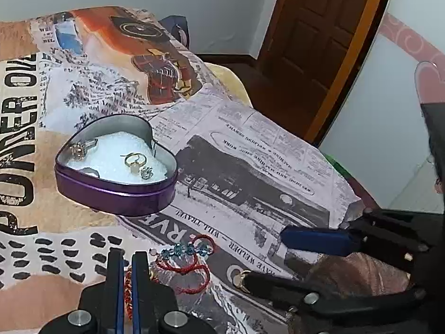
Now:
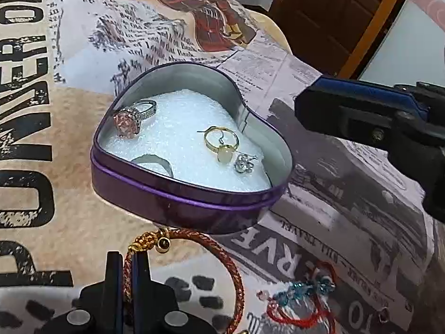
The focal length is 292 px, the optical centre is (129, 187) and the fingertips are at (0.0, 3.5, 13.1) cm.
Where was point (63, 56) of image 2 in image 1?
[46, 111]
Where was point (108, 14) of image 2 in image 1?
[80, 80]
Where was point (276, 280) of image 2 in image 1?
[165, 243]
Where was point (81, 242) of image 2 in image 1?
[46, 213]
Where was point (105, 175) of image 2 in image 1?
[62, 178]
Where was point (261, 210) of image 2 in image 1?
[159, 202]
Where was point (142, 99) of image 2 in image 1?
[90, 137]
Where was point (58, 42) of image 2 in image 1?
[44, 101]
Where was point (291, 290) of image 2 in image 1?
[173, 249]
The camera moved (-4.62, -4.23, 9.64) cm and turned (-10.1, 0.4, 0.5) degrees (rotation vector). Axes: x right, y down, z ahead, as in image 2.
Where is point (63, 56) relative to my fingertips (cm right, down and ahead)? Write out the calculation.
Match in image 1: (46, 111)
Lens distortion: large, but it mostly cancels out here
Corrected for the turn = (46, 111) rotated by (10.1, -0.4, -0.5) degrees = (37, 53)
Shift in x = 37 − 63 = -26 px
Pixels from centre = 37 − 129 = -92 px
Depth = (focal length × move right − pixels from centre × move ahead) ÷ shift = (292 × (-4.62) − (-92) × 9.64) ÷ (-26) = (-1349.04 − (-886.88)) ÷ (-26) = -462.16 ÷ (-26) = 17.8 cm
Right of the camera ≈ -4.4 cm
Down from the camera ≈ -8.8 cm
Offset = (right, down, depth) − fingertips = (-4.4, -8.8, 17.8) − (0.0, 3.5, 13.1) = (-4.4, -12.3, 4.7) cm
Between the fingers? no
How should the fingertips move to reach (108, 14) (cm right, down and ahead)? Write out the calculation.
Match in image 1: (80, 80)
Lens distortion: large, but it mostly cancels out here
Corrected for the turn = (80, 80) rotated by (10.1, -0.4, -0.5) degrees = (72, 17)
Shift in x = 72 − 108 = -36 px
Pixels from centre = 72 − 129 = -57 px
Depth = (focal length × move right − pixels from centre × move ahead) ÷ shift = (292 × (-4.62) − (-57) × 9.64) ÷ (-36) = (-1349.04 − (-549.48)) ÷ (-36) = -799.56 ÷ (-36) = 22.2 cm
Right of the camera ≈ -1.9 cm
Down from the camera ≈ -15.1 cm
Offset = (right, down, depth) − fingertips = (-1.9, -15.1, 22.2) − (0.0, 3.5, 13.1) = (-1.9, -18.6, 9.1) cm
Between the fingers? no
